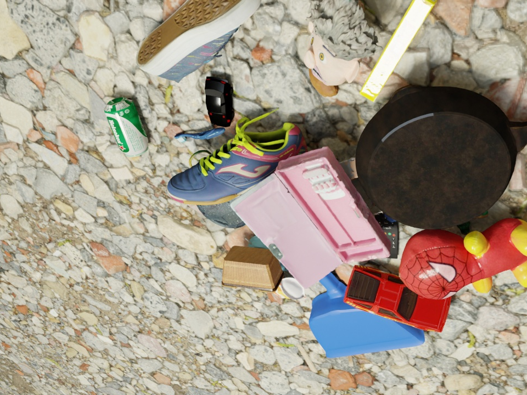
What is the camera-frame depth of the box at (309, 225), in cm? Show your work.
Opposite edges: (288, 157), (356, 262)
Real span across the line of sight ≈ 19.8 cm
Apparent span = √((356 - 288)² + (262 - 157)²) = 125 px
Focal length ≈ 500 px
Depth = focal length × real span / apparent span = 500 × 19.8 / 125 = 79.2 cm
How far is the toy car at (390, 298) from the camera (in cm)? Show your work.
Opposite edges: (348, 282), (447, 316)
Real span across the line of sight ≈ 19.4 cm
Apparent span = √((447 - 348)² + (316 - 282)²) = 105 px
Depth = focal length × real span / apparent span = 500 × 19.4 / 105 = 92.4 cm
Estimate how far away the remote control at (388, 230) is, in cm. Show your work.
Opposite edges: (380, 212), (396, 257)
Real span across the line of sight ≈ 8.6 cm
Apparent span = √((396 - 380)² + (257 - 212)²) = 48 px
Depth = focal length × real span / apparent span = 500 × 8.6 / 48 = 89.6 cm
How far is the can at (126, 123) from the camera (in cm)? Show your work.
Opposite edges: (116, 98), (138, 155)
Real span across the line of sight ≈ 11.1 cm
Apparent span = √((138 - 116)² + (155 - 98)²) = 61 px
Depth = focal length × real span / apparent span = 500 × 11.1 / 61 = 91.0 cm
